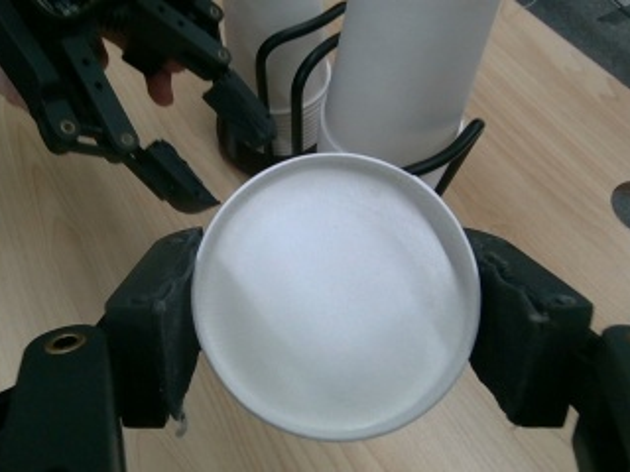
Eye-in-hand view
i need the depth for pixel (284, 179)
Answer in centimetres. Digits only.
8.6

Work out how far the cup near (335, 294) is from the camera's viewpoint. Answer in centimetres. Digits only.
8.4

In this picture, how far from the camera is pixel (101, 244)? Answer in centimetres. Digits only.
30.9

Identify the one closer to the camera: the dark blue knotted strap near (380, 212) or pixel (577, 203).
not in frame

